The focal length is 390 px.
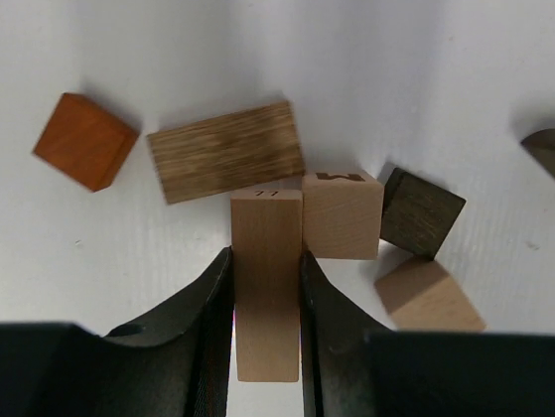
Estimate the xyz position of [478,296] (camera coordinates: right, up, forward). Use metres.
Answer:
(0.096, -0.042, 0.182)

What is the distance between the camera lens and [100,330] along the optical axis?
19.2 centimetres

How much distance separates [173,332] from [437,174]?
0.136 meters

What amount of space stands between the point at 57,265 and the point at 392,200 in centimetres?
15.7

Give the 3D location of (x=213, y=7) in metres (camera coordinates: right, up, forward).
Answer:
(-0.025, 0.080, 0.155)

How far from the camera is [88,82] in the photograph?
0.164m

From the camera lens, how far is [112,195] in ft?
0.576

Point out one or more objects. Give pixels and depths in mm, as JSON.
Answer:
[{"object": "lettered cube", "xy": [342, 214], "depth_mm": 146}, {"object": "pale block", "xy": [266, 259], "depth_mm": 138}]

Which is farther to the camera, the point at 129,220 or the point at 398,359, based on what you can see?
the point at 129,220

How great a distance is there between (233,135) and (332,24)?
60 mm

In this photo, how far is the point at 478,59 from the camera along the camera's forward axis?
0.514ft

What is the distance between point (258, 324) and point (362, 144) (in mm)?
86

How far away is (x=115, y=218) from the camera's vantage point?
0.585 ft

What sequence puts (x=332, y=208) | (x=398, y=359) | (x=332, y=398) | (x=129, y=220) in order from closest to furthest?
(x=398, y=359) < (x=332, y=398) < (x=332, y=208) < (x=129, y=220)

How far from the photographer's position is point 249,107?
6.47 inches

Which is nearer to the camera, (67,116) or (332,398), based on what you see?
(332,398)

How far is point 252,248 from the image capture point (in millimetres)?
137

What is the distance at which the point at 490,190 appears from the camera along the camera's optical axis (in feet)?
0.555
